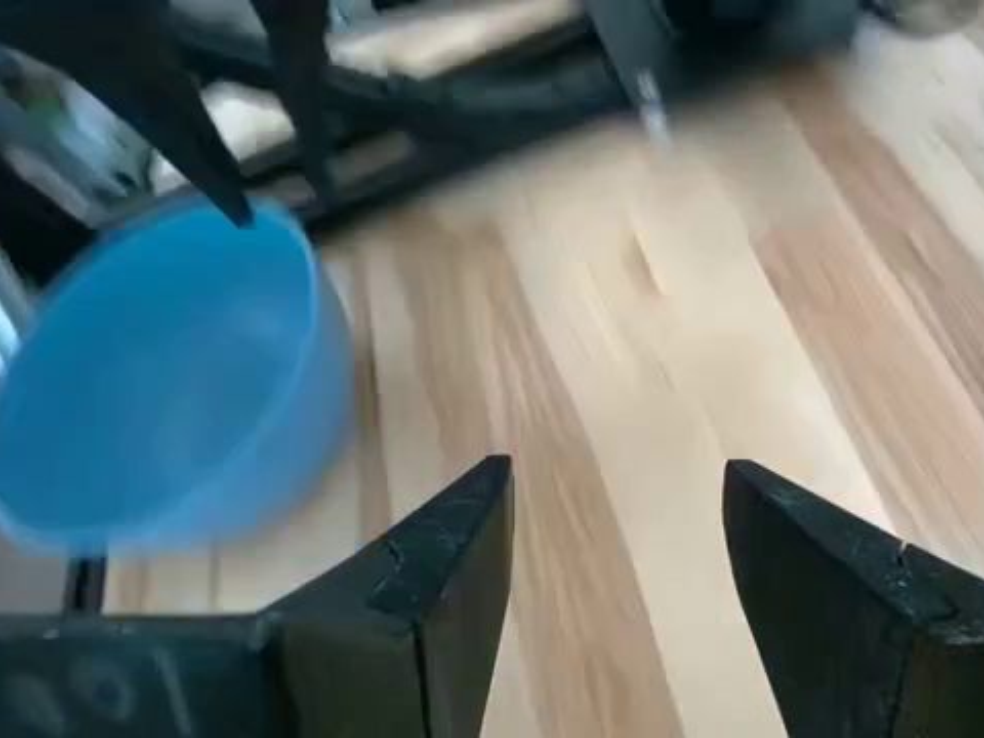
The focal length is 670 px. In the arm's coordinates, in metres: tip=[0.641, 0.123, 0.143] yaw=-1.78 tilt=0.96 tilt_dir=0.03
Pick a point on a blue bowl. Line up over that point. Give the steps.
Blue bowl: at (167, 427)
Going straight down, the gripper lands at: (727, 640)
Error right in the image ≈ -0.252 m
Error up in the image ≈ 0.106 m
Image right, in the arm's axes = (cos(yaw), sin(yaw)) = (cos(-1.78), sin(-1.78)) = (-0.208, -0.978)
Image up, in the arm's axes = (-sin(yaw), cos(yaw)) = (0.978, -0.208)
Move = error right · image right + error up · image up = -0.252 · (-0.208, -0.978) + 0.106 · (0.978, -0.208) = (0.156, 0.224) m
Goal = tip + move = (0.641, 0.123) + (0.156, 0.224) = (0.797, 0.347) m
Distance to move = √(0.156² + 0.224²) = 0.273 m
Lined up to begin with (within 0.02 m)? 0.273 ≥ 0.02, so no
